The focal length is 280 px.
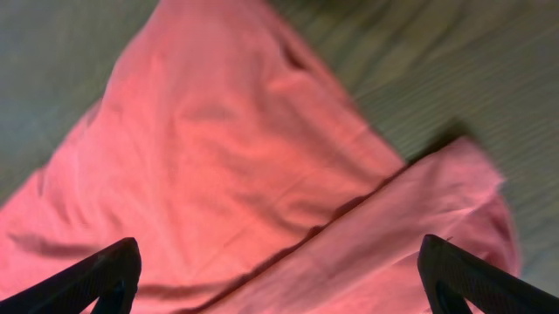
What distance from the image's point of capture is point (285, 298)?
0.249 metres

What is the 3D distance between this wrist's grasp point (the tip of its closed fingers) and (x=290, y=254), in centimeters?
16.2

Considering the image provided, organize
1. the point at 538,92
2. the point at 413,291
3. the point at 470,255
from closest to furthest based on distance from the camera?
the point at 470,255
the point at 538,92
the point at 413,291

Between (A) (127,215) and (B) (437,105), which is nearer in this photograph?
(B) (437,105)

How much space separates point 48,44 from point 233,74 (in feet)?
0.585

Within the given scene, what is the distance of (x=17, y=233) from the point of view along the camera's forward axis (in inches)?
12.15

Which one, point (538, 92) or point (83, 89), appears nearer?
point (538, 92)

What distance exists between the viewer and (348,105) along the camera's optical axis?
0.215m

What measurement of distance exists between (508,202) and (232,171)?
0.213 m

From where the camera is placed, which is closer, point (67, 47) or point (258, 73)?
point (258, 73)

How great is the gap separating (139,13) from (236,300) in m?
0.267

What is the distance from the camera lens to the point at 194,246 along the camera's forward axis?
0.875 ft

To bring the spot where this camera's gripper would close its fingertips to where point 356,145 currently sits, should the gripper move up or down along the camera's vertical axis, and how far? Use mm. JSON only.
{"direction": "up", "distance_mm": 43}

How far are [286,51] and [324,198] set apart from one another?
0.395 feet

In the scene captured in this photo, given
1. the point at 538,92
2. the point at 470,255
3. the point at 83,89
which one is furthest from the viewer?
the point at 83,89

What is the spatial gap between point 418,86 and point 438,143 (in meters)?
0.045

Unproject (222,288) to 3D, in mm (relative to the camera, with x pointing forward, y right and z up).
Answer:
(269, -52, -126)

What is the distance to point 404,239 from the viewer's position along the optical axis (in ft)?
0.715

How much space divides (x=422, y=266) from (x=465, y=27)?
6.93 inches

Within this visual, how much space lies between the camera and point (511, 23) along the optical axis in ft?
0.608

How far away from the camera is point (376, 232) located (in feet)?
0.730

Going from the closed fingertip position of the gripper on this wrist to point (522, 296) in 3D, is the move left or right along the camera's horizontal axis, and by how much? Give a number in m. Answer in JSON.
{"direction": "right", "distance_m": 0.051}

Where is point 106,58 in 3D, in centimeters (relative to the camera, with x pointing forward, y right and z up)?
(24.7, -14.9, 8.5)

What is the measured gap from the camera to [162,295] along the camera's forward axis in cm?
28.5

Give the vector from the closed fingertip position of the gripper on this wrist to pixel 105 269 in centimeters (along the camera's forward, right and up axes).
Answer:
(-1.8, -4.7, 0.4)

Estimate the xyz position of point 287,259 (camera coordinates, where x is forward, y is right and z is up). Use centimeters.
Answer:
(24.8, 1.0, -9.1)

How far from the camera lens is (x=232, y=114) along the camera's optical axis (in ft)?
0.769
